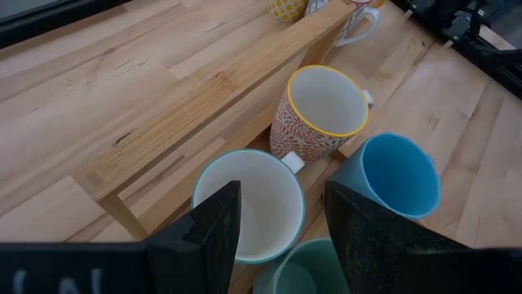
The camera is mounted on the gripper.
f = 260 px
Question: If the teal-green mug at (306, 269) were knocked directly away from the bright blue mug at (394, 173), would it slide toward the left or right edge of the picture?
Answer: Left

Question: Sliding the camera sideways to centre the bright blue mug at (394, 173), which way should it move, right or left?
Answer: Right

